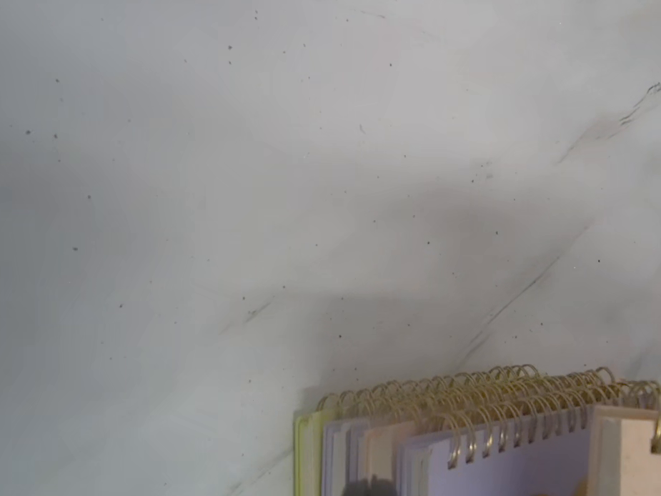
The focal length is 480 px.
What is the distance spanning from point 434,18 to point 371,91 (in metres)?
0.069

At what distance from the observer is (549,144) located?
309 millimetres

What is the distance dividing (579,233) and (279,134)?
0.224 m

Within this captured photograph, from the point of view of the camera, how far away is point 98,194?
0.553 ft

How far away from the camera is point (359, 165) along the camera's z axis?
22.6cm

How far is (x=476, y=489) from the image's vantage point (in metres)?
0.153

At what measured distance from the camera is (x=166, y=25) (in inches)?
7.39

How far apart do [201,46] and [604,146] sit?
300mm

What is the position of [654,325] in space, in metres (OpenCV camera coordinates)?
(0.253, 0.056, 0.353)

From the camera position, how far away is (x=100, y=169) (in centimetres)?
17.0

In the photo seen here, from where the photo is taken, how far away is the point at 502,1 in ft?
0.988

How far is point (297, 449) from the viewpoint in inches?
7.54

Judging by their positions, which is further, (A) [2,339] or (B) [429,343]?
(B) [429,343]

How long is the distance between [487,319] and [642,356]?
17.1cm

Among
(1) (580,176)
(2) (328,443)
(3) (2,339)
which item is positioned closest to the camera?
(3) (2,339)

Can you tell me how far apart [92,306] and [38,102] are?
0.211ft

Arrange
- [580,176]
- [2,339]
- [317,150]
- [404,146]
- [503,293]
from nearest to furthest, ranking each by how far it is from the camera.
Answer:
[2,339] → [317,150] → [404,146] → [503,293] → [580,176]

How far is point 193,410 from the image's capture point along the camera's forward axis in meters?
0.177

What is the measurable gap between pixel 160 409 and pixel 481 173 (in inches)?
7.83

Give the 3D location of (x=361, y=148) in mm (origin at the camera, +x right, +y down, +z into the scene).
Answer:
(16, -45, 228)

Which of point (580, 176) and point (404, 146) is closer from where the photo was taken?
point (404, 146)

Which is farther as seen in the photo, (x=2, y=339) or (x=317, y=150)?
(x=317, y=150)

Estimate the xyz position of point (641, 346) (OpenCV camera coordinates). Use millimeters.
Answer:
(233, 68, 339)
